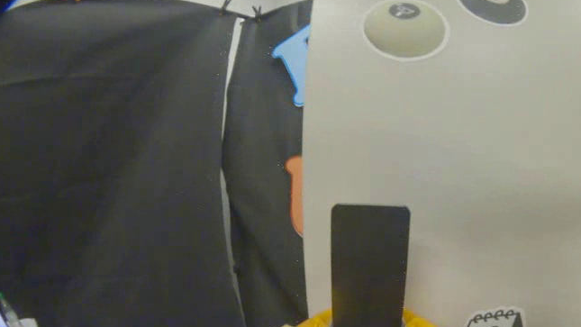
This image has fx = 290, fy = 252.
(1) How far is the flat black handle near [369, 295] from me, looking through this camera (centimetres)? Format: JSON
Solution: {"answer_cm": 11.5}
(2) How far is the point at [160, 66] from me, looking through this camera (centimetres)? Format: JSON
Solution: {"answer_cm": 93.5}
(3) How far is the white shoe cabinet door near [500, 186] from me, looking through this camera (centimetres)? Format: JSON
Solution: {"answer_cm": 13.2}
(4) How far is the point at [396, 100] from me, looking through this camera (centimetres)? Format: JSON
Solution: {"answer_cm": 15.8}
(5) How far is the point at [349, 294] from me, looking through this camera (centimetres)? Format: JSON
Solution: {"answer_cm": 11.8}
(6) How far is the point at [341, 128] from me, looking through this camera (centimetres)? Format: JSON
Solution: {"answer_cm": 16.7}
